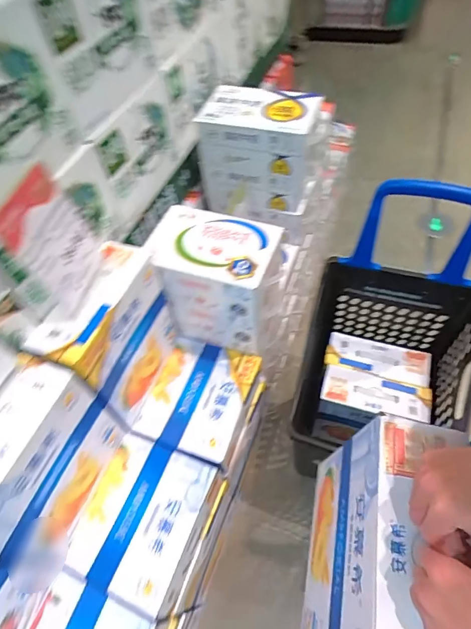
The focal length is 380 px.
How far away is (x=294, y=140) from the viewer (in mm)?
876

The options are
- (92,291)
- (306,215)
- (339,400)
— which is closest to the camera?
(92,291)

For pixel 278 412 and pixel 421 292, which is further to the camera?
pixel 278 412

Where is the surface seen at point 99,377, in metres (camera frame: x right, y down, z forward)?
(-0.249, 0.115, 0.695)

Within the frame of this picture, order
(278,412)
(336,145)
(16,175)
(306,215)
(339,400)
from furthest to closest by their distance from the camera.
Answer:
(336,145) → (278,412) → (306,215) → (339,400) → (16,175)

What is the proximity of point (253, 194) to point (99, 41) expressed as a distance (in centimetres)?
48.5

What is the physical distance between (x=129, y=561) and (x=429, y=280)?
90.9 cm

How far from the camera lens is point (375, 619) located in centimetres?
34.9

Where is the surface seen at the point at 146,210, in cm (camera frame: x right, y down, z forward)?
(-21.5, -24.8, 91.2)

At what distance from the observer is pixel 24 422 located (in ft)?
1.88

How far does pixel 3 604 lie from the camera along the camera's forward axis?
24.16 inches

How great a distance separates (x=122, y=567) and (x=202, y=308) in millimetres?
535

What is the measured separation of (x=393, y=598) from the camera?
35.6cm

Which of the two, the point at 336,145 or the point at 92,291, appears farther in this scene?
the point at 336,145

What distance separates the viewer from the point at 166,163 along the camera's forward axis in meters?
0.94

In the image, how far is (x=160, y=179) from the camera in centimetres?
94.7

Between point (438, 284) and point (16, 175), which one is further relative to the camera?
point (438, 284)

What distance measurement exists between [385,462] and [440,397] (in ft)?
2.31

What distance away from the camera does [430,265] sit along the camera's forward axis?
2.12 meters

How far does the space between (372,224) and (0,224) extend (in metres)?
0.77

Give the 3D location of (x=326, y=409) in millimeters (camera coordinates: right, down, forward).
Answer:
(258, 267, 1074)

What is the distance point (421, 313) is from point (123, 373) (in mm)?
777

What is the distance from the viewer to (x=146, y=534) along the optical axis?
2.476ft
